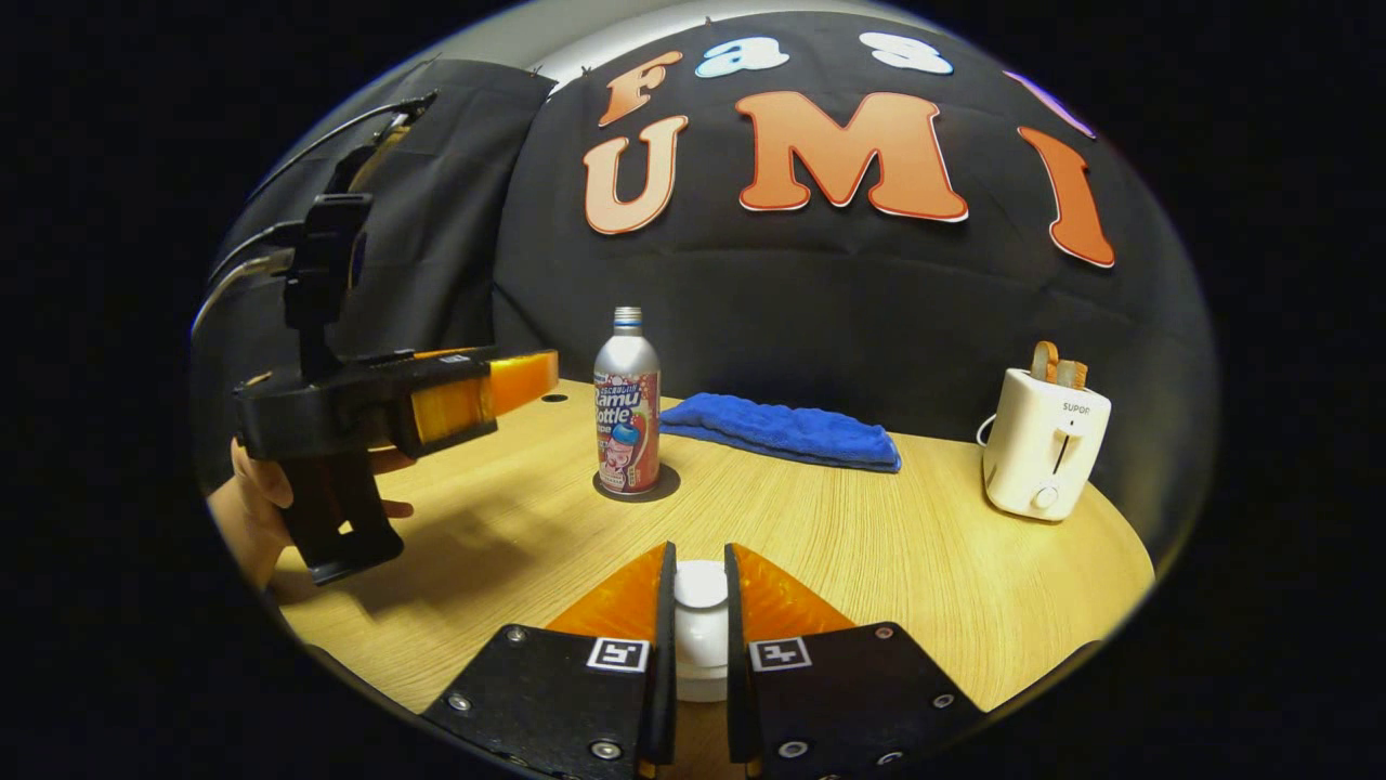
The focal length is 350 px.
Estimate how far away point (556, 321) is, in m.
0.80
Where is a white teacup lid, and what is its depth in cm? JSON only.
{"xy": [701, 592], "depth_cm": 11.0}
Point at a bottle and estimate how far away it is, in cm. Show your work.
Location: (627, 417)
Opposite edges: (595, 401), (658, 401)
Apparent span = 658 - 595 = 63 px
True span: about 5.8 cm
Depth = focal length * true span / apparent span = 350 * 5.8 / 63 = 32.2 cm
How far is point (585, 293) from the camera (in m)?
0.73
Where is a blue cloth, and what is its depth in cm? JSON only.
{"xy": [780, 430], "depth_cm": 44.7}
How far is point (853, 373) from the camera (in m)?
0.50
